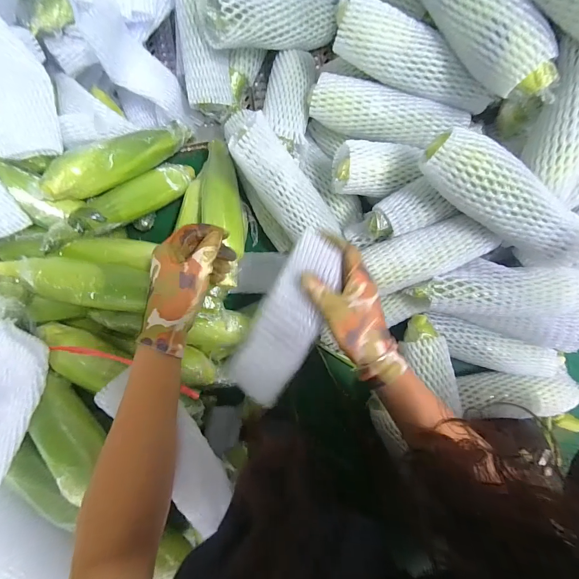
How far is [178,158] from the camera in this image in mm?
545

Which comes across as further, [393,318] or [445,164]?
[393,318]

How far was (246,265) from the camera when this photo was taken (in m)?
0.523

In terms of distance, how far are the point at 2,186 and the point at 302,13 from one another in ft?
1.456

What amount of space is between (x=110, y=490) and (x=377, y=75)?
529 millimetres

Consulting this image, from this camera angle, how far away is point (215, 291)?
48.6cm

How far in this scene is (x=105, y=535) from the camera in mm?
280

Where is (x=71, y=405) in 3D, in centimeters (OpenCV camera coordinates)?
(-24.7, 13.1, 37.8)

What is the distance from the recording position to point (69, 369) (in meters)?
0.389

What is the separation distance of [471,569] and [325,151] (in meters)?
0.610

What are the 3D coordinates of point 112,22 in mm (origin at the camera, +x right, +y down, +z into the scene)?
(-224, -341, 415)

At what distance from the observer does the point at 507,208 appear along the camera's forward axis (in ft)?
1.108

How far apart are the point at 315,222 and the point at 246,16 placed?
270 millimetres

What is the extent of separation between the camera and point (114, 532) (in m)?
0.283

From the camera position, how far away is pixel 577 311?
16.06 inches

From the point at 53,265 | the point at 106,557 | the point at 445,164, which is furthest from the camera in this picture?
the point at 53,265

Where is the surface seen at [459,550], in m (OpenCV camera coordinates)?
(0.228, 0.347, 0.422)

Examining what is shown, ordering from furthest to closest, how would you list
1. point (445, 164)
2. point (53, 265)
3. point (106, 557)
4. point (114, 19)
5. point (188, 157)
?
point (188, 157)
point (114, 19)
point (53, 265)
point (445, 164)
point (106, 557)

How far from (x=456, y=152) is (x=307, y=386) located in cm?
40.9

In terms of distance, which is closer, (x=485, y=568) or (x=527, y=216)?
(x=527, y=216)

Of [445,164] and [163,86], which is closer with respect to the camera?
[445,164]

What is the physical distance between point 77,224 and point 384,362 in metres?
0.405

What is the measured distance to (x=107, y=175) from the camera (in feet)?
1.421
